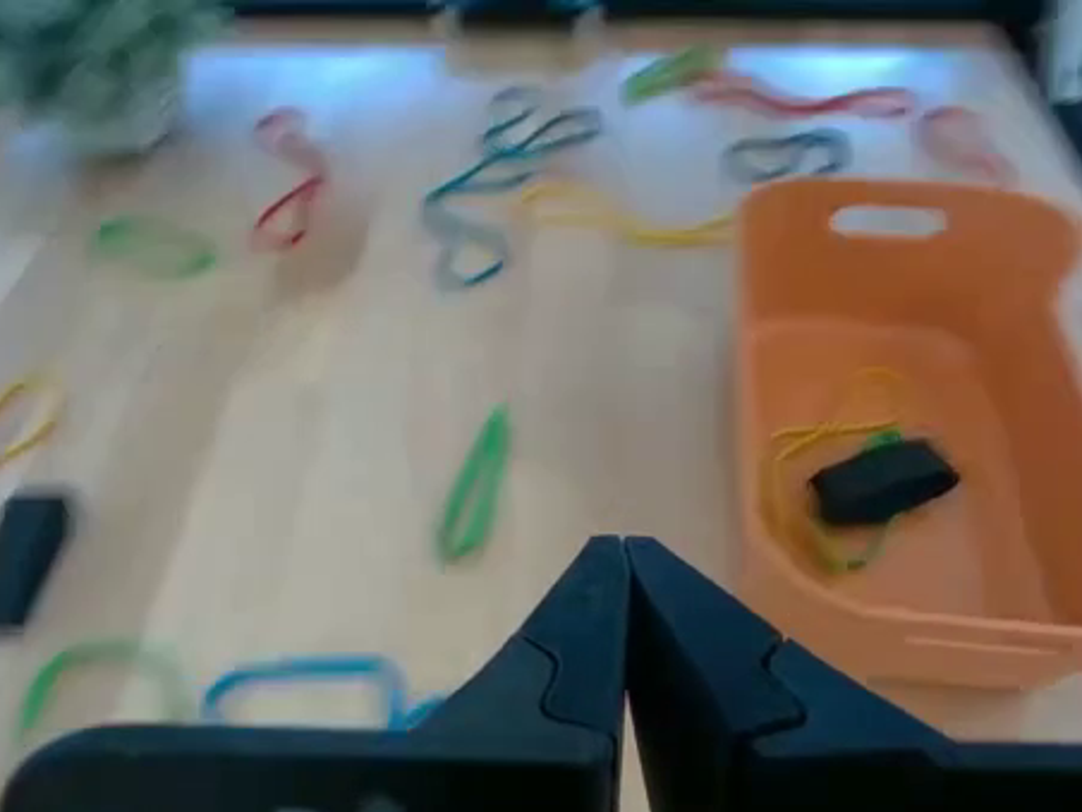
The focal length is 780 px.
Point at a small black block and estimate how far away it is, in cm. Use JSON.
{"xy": [891, 477], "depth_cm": 30.5}
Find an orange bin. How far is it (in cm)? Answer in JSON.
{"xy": [1013, 590], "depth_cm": 29.3}
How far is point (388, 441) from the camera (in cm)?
34.8
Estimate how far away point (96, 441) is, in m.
0.35
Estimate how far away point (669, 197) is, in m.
0.45
